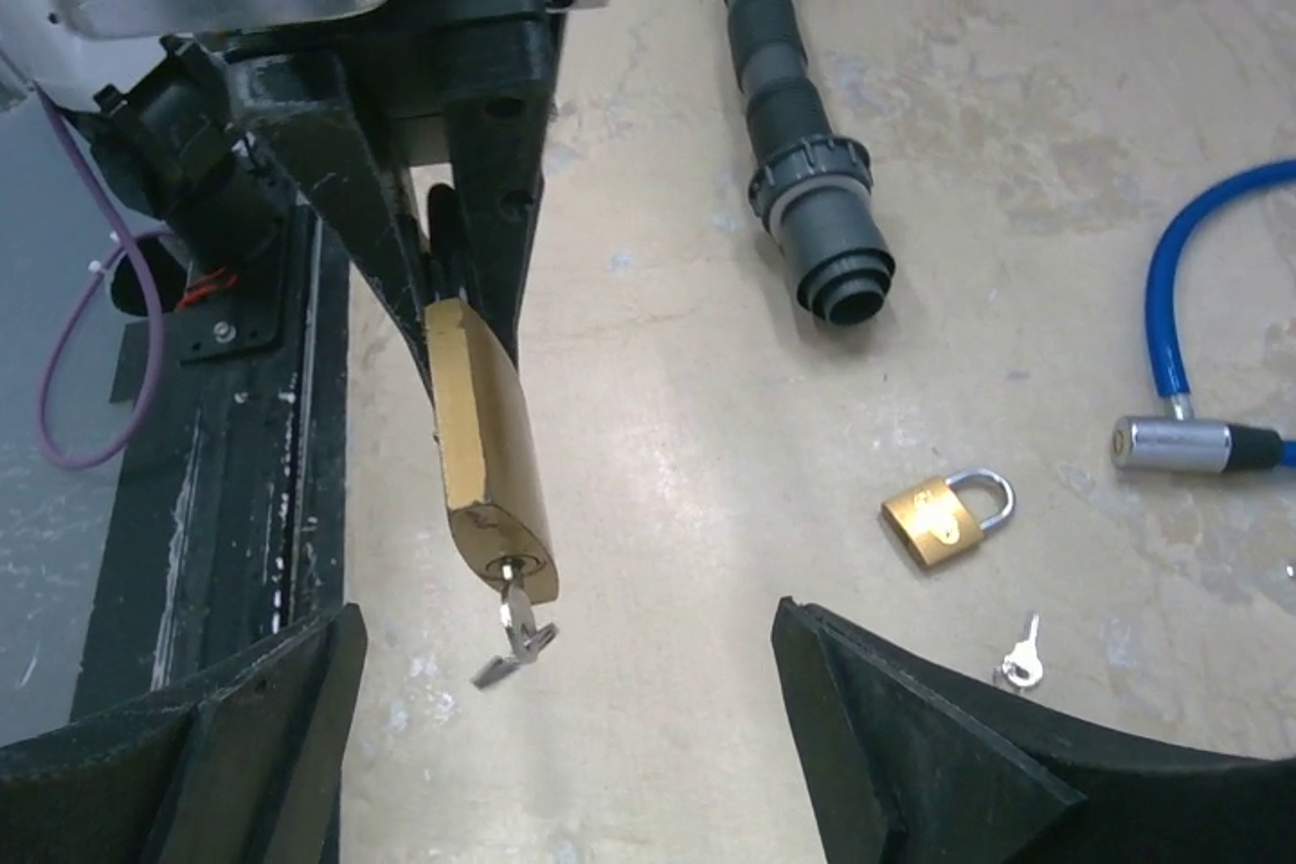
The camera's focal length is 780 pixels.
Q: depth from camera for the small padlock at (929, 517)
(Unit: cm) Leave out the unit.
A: 36.6
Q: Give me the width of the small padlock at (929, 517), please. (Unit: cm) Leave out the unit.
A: 3.6
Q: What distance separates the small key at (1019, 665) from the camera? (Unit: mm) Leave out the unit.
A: 336
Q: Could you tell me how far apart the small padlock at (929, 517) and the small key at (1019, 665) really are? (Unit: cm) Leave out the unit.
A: 7.3
